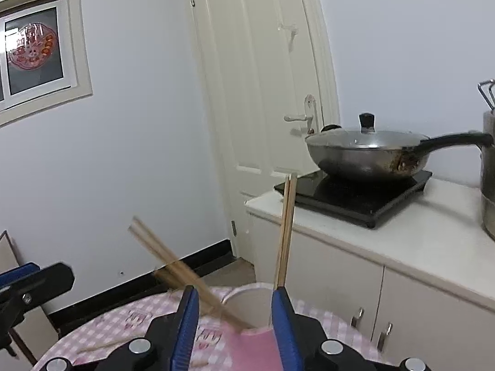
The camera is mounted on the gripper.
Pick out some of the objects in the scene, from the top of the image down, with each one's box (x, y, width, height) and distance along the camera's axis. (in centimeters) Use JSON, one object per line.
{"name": "metal frying pan", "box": [305, 113, 188, 68], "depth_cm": 49.6}
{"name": "black induction cooker", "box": [296, 170, 136, 59], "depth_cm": 49.8}
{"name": "white cabinet", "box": [250, 217, 134, 121], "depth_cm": 55.6}

